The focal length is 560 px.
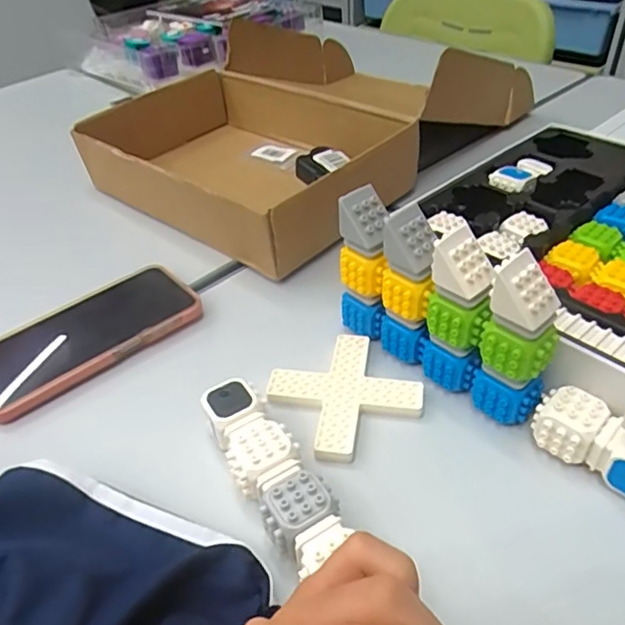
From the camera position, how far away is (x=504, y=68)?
0.61m

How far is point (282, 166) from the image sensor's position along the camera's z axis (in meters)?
0.61

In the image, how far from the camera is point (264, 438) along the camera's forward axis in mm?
313

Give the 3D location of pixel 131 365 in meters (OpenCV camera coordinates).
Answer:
(-0.135, 0.040, 0.417)

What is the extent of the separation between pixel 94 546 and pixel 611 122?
2.330 ft

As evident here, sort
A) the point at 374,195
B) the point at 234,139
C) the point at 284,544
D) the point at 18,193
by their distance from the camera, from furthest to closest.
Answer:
the point at 18,193 > the point at 234,139 > the point at 374,195 > the point at 284,544

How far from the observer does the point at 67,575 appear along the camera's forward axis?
0.813 feet

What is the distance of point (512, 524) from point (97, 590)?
0.687 ft

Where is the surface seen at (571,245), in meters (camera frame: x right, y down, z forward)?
(0.195, -0.050, 0.420)

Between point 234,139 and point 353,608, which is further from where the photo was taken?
point 234,139

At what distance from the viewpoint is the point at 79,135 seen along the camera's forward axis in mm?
580

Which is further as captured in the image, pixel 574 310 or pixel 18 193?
pixel 18 193

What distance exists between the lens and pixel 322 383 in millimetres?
380

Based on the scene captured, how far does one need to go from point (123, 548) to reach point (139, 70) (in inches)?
29.19

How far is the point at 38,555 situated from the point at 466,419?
251mm

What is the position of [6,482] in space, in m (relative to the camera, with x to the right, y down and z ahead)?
(-0.157, 0.087, 0.286)

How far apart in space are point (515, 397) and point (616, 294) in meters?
0.11

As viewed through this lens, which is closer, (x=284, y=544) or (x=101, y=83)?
(x=284, y=544)

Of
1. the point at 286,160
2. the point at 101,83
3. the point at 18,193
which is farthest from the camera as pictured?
the point at 18,193

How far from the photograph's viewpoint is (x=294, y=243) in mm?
470

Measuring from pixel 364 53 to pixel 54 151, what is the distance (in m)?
0.60

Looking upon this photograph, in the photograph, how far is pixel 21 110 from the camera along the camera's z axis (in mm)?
921

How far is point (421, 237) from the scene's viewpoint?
13.57 inches
